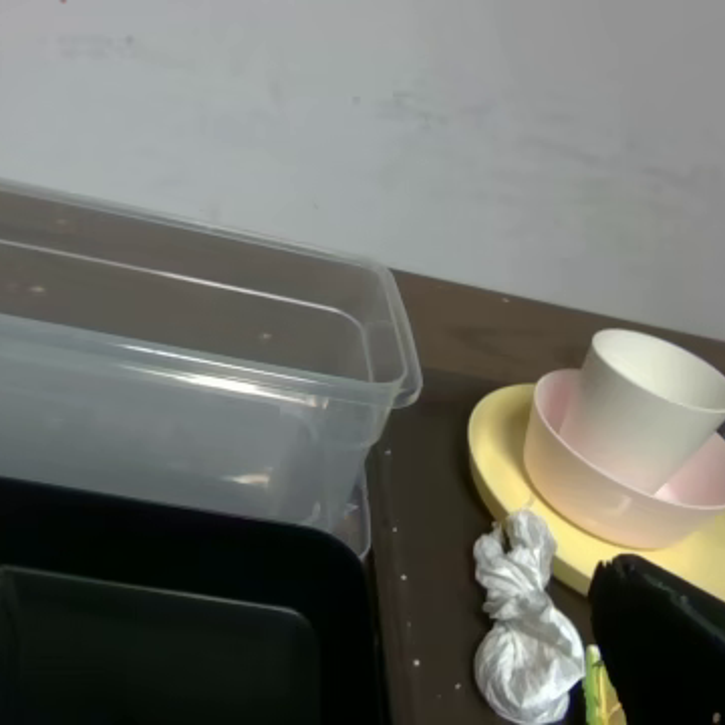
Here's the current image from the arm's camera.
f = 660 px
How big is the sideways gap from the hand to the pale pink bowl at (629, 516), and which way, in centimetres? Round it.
Something like 17 centimetres to the right.
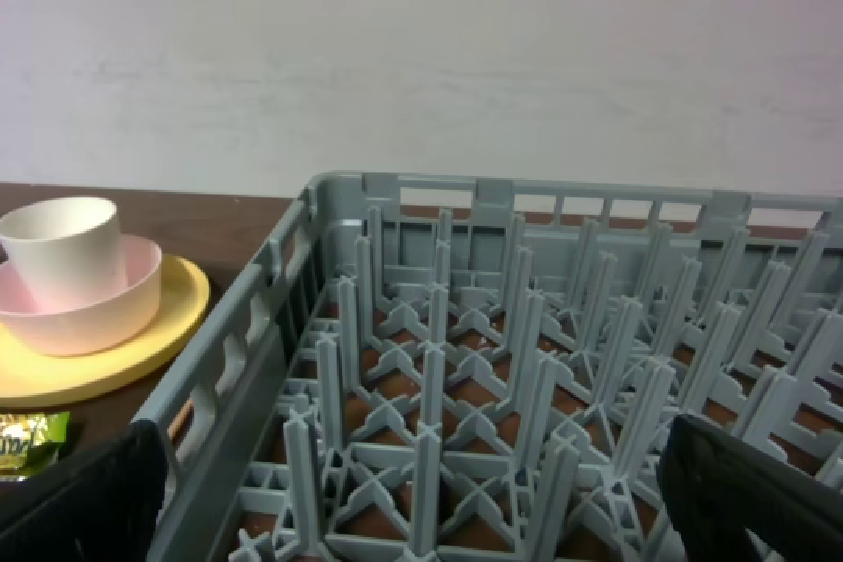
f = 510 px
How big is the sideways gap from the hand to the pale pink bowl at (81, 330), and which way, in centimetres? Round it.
Something like 22 centimetres to the left.
